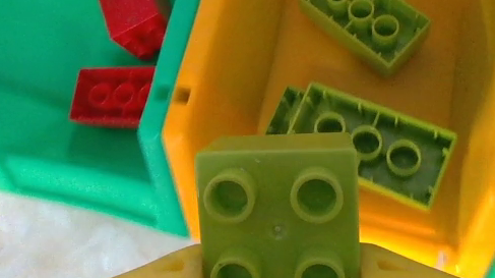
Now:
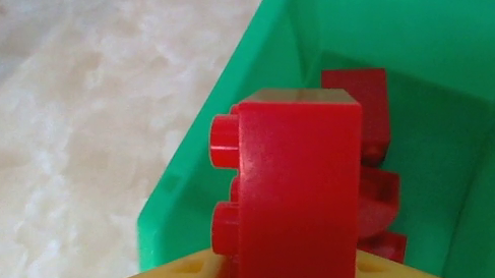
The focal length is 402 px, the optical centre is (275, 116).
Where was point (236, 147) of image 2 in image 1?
moved
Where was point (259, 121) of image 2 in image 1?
moved
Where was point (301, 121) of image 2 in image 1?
moved
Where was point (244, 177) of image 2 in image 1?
moved
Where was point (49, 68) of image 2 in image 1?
out of view
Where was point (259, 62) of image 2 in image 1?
out of view
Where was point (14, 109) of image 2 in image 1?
out of view
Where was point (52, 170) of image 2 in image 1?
out of view
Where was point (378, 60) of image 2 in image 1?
out of view
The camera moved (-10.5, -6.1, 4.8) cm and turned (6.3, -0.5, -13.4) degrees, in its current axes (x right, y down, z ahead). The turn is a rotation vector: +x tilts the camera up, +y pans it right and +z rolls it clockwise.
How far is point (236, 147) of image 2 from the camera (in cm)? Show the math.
Match in image 1: it moved, so can't triangulate
Estimated depth ≈ 6.5 cm
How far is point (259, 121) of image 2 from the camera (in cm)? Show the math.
Match in image 1: it moved, so can't triangulate
Estimated depth ≈ 6.1 cm
